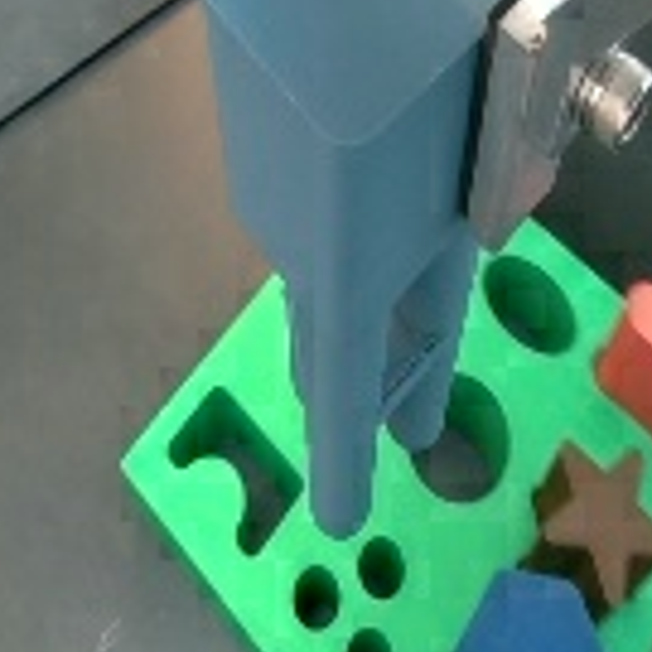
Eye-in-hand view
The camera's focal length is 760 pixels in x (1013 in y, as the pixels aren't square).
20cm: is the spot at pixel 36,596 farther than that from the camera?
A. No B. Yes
B.
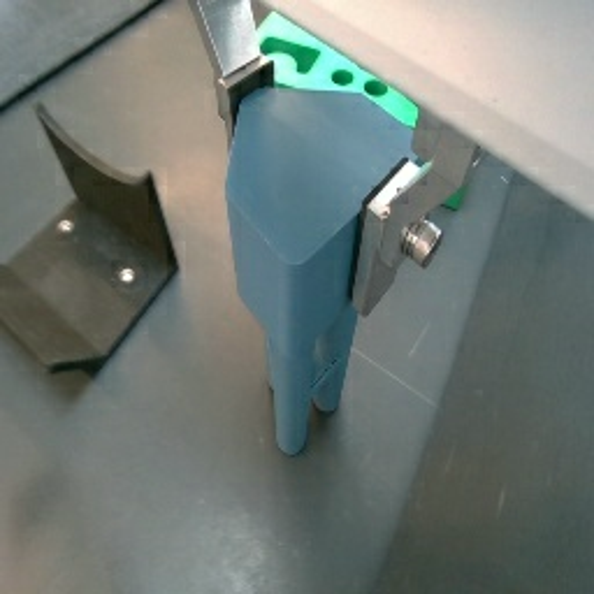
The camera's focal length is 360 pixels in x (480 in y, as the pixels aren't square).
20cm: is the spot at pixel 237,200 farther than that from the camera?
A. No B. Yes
A.
